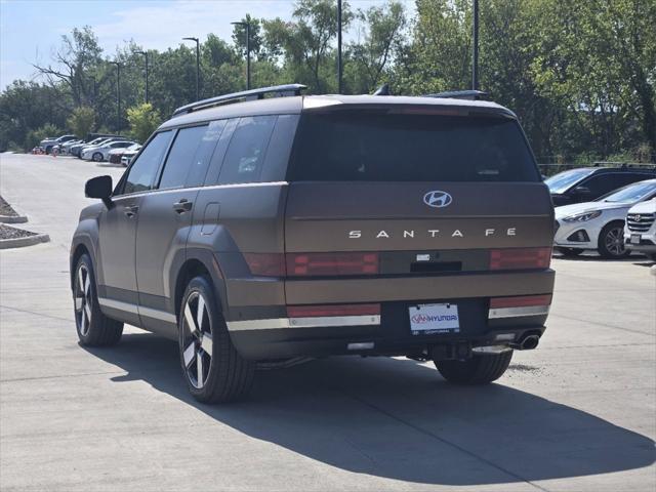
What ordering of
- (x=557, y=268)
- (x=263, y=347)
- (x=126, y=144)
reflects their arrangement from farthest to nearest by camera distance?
(x=126, y=144) > (x=557, y=268) > (x=263, y=347)

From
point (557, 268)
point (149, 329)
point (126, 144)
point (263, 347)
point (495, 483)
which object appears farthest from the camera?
point (126, 144)

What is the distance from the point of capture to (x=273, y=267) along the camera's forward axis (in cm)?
687

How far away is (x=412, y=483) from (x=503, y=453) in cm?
85

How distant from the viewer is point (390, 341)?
7.03m

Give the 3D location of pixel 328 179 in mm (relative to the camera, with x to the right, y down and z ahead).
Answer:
(3, -399, 6961)

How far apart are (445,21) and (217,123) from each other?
59.6 metres

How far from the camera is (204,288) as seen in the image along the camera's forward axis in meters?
7.46

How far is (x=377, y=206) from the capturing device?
694 cm

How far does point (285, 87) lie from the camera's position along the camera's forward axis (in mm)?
7586

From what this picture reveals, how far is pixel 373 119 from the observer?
7215mm

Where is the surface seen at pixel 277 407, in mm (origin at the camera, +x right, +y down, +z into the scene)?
(-335, 1067, 7621)

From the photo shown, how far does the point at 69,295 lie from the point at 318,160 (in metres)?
7.94

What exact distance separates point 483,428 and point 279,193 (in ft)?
6.26

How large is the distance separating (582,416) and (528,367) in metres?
1.82

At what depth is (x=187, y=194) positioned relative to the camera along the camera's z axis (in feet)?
26.5

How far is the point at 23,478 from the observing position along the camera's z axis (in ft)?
19.4

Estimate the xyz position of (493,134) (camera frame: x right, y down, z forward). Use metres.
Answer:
(1.09, -0.73, 7.55)

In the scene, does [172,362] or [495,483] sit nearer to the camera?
[495,483]

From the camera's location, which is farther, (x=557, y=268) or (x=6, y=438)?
(x=557, y=268)

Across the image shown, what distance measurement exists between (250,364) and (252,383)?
249mm

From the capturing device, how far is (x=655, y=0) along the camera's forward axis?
45.3 metres

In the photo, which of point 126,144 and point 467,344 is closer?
point 467,344
